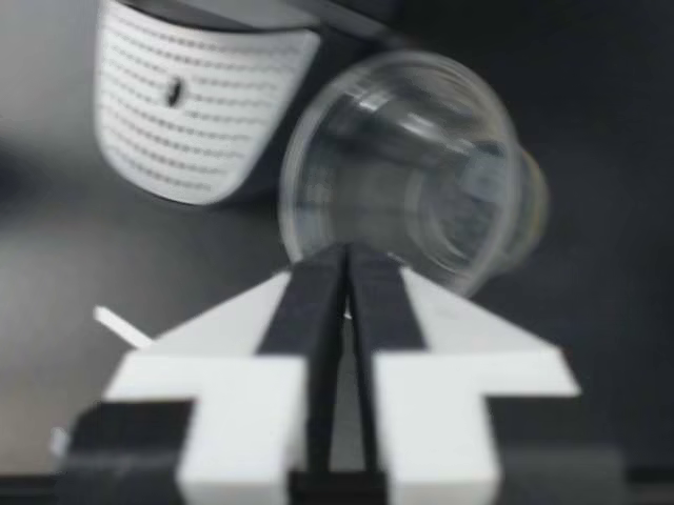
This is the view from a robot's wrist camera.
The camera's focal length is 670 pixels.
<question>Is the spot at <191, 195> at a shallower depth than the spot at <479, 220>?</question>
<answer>No</answer>
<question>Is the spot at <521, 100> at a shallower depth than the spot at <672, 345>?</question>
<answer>No</answer>
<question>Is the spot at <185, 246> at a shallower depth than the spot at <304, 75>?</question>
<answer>No</answer>
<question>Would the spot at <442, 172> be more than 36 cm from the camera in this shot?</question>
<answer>No</answer>
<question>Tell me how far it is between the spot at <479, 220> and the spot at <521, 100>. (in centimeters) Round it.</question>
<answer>5 cm</answer>
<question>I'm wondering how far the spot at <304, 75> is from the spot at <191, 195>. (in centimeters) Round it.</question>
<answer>9 cm</answer>
